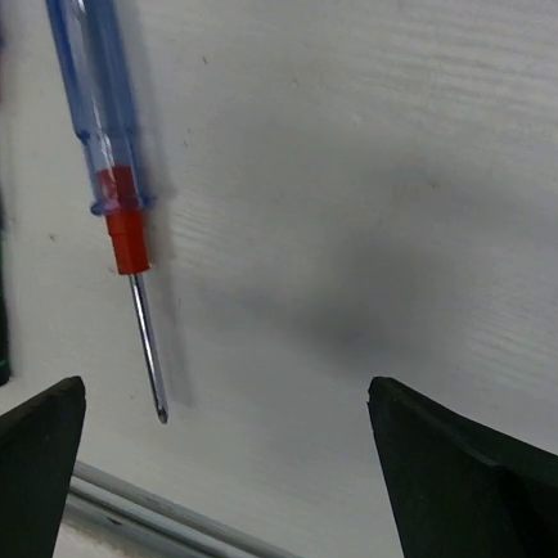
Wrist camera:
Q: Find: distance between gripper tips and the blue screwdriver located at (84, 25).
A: I'd put it at 134 mm.
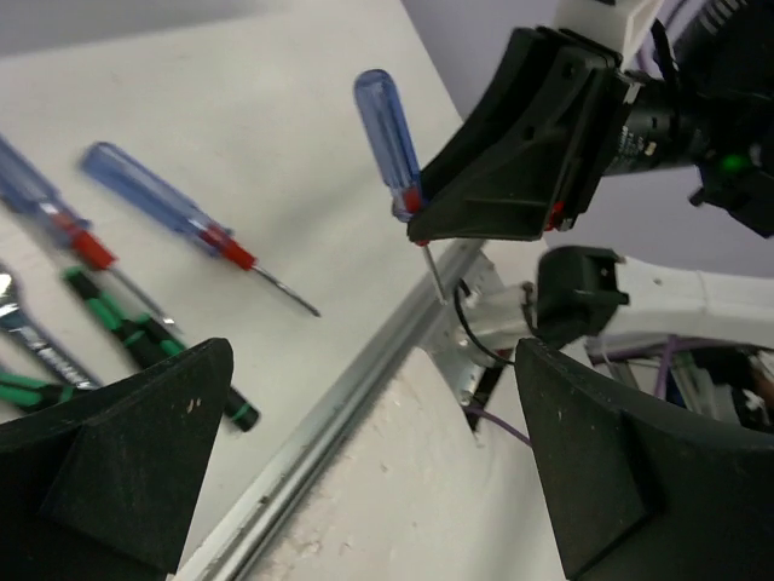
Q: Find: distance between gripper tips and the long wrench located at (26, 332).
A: I'd put it at 200 mm.
